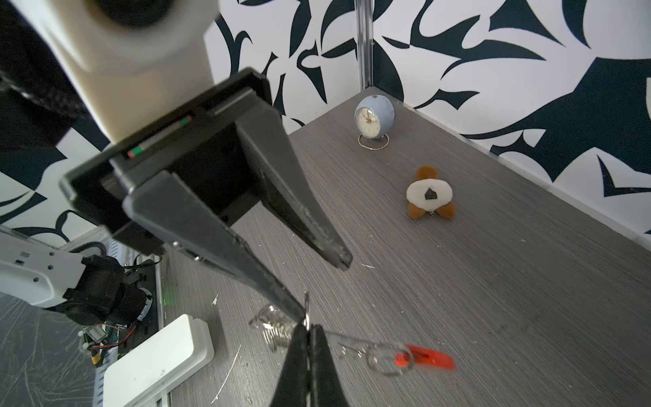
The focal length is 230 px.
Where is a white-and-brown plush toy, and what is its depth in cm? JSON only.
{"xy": [428, 191], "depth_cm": 41.0}
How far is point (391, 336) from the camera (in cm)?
33.5
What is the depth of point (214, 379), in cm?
36.1
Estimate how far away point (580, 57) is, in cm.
32.2
